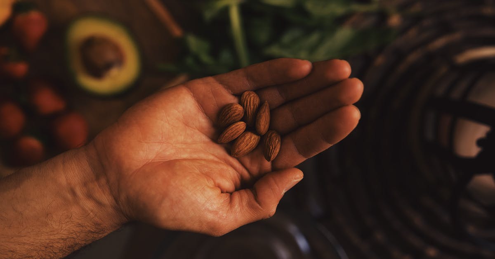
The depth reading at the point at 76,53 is 16.6 inches.
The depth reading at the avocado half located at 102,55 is 16.0 inches.
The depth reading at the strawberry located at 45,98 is 16.5 inches.
